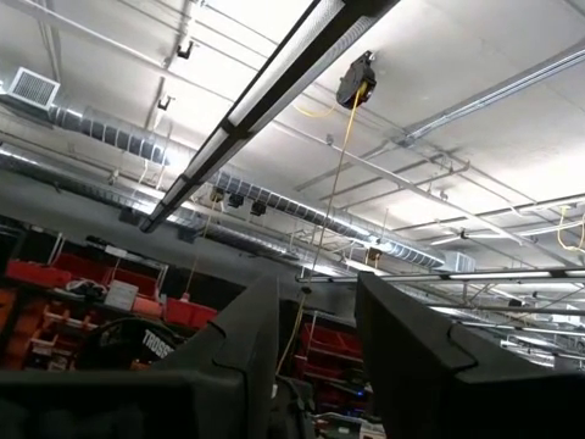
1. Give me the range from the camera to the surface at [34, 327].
2.11 m
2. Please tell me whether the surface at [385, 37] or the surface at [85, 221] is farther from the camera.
The surface at [85, 221]
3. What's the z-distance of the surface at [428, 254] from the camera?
5.26 m
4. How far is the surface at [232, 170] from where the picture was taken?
4.47 m
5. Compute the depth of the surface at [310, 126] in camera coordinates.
3.48 m
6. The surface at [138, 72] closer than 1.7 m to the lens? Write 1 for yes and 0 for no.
0
